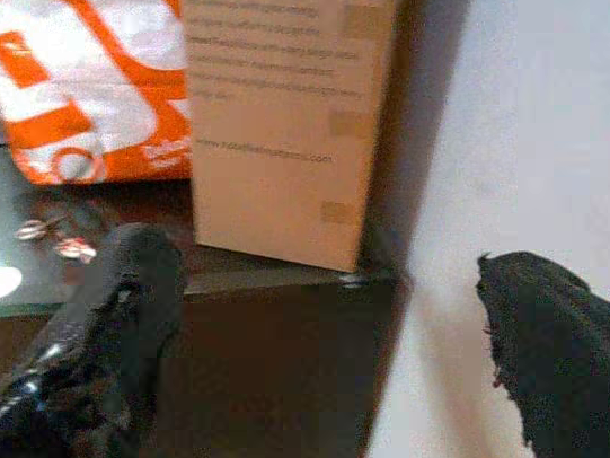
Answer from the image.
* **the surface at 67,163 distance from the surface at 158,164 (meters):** 0.107
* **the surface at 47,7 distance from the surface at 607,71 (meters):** 0.500
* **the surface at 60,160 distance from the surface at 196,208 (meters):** 0.205
